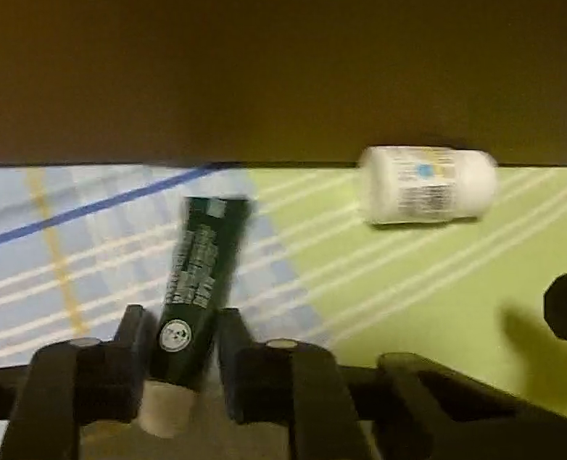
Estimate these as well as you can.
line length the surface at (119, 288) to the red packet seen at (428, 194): not in view
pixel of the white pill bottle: (429, 187)
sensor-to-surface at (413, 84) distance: 16 cm
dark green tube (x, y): (201, 263)
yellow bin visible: no
